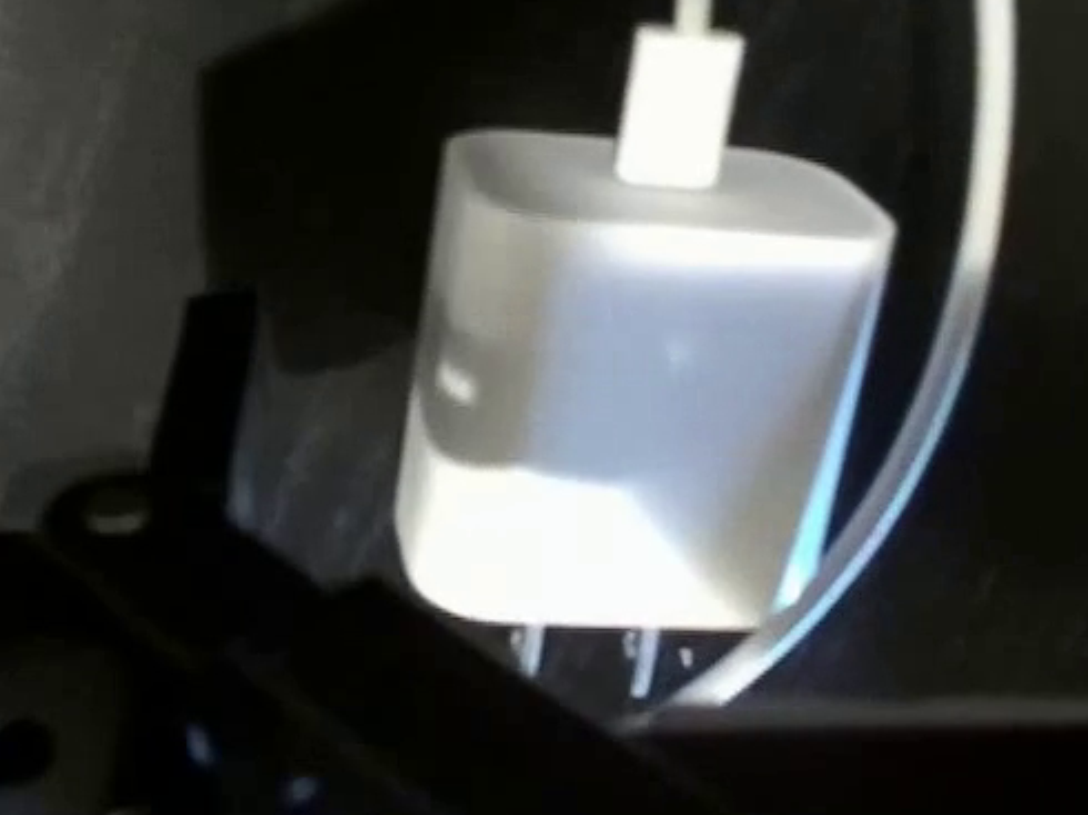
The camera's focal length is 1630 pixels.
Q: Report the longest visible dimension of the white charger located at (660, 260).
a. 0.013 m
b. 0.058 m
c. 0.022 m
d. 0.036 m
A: b. 0.058 m
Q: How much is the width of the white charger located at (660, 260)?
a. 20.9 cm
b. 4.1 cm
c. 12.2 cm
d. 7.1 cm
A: b. 4.1 cm
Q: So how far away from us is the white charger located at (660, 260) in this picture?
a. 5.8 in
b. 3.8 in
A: a. 5.8 in
